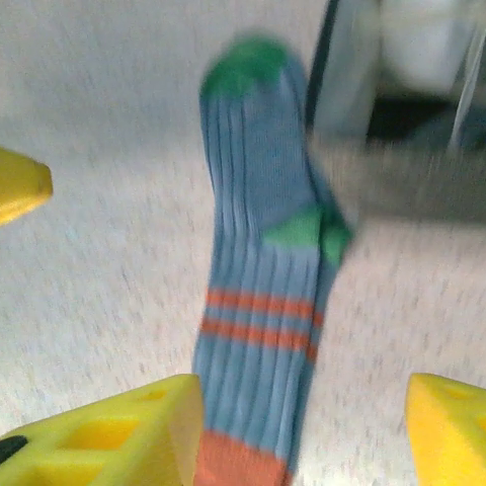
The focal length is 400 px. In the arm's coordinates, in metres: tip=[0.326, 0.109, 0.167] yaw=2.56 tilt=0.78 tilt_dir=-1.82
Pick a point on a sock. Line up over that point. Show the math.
Sock: pixel (261, 293)
Spot straight below the gripper: (382, 370)
Error right in the image: about -0.072 m
Error up in the image: about 0.048 m
Image right, in the arm's axes = (cos(yaw), sin(yaw)) = (cos(2.56), sin(2.56)) = (-0.836, 0.549)
Image up, in the arm's axes = (-sin(yaw), cos(yaw)) = (-0.549, -0.836)
Move = error right * image right + error up * image up = -0.072 * (-0.836, 0.549) + 0.048 * (-0.549, -0.836) = (0.034, -0.080) m
Target = tip + move = (0.326, 0.109) + (0.034, -0.080) = (0.360, 0.029) m
Length of the move = sqrt(0.034^2 + (-0.080)^2) = 0.087 m
Lined up before moving (within 0.02 m)? 0.087 >= 0.02, so no
